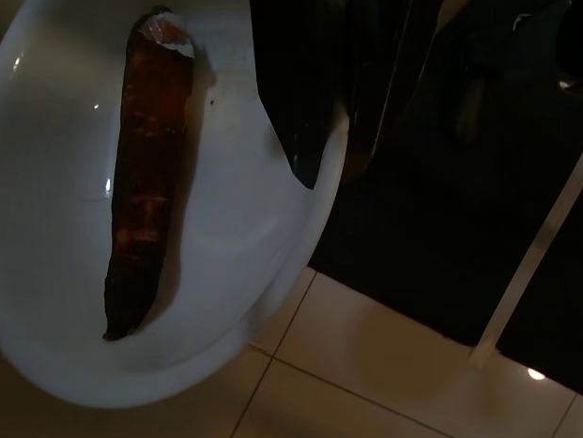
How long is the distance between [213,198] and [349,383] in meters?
0.68

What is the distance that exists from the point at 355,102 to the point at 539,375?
87.4cm

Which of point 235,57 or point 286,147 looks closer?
point 286,147

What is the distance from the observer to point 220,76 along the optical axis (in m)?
0.15

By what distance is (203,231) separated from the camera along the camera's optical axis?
0.13 metres

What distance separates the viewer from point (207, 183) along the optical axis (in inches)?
5.37

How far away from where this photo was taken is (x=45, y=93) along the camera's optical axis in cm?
15.2

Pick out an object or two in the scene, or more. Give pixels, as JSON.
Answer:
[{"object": "white plate", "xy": [69, 368]}, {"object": "dark reddish carrot", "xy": [144, 180]}]

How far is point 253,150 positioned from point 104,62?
8.2 cm

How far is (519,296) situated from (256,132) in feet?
2.46

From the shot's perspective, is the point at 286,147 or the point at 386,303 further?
the point at 386,303

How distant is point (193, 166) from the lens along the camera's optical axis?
0.14m

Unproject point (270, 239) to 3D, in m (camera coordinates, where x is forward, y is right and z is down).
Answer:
(0.112, -0.006, 0.006)

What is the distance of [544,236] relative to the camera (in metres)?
0.69

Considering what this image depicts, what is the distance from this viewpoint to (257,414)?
2.360 feet

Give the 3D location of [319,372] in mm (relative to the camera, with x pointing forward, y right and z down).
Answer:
(712, 54, 296)

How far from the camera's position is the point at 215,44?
147 mm

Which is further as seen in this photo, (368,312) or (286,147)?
(368,312)
